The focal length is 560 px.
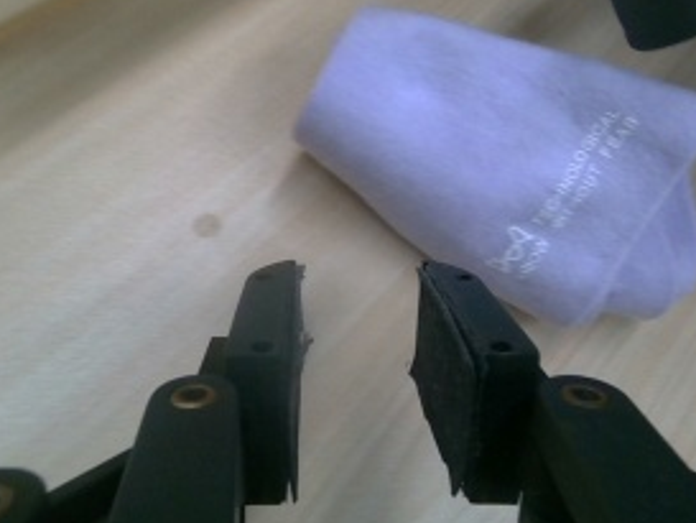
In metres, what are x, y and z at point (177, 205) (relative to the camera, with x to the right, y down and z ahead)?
(-0.042, -0.014, 0.133)

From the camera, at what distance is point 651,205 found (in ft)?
0.431

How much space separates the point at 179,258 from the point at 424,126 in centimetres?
6.4

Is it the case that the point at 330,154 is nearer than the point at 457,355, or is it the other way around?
the point at 457,355

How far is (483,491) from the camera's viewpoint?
0.080m

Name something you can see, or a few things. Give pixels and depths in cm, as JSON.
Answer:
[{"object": "cloth", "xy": [506, 184], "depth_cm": 12.8}]

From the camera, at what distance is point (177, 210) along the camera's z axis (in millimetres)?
132

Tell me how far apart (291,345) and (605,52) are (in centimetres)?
17.9

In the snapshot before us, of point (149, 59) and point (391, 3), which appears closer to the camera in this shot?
point (149, 59)

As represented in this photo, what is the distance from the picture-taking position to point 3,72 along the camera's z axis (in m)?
0.127

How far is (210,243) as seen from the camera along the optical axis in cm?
13.3

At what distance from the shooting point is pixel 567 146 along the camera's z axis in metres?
0.130

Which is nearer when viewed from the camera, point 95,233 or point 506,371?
point 506,371

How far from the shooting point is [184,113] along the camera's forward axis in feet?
0.462

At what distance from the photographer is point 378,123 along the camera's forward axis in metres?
0.126

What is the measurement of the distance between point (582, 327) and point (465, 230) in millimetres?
57

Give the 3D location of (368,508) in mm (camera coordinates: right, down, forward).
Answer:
(4, 57, 126)
